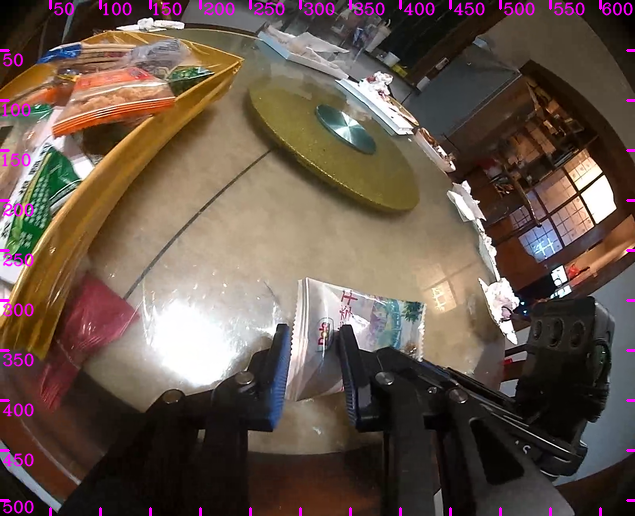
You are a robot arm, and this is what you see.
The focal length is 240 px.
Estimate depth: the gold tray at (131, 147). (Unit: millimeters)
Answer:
86 mm or so.
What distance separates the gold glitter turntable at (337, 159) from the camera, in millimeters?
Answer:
285 mm from the camera.
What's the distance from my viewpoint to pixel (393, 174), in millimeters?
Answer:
Depth: 362 mm.
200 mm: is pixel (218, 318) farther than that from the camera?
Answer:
no
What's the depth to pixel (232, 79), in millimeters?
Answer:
About 192 mm from the camera.
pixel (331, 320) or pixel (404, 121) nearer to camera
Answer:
Looks like pixel (331, 320).
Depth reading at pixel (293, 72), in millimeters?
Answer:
The camera is 411 mm from pixel (293, 72).
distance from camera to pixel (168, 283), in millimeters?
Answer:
Roughly 140 mm.
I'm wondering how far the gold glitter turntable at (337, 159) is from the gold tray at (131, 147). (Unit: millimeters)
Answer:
Approximately 245 mm.
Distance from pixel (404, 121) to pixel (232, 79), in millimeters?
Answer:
Roughly 617 mm.
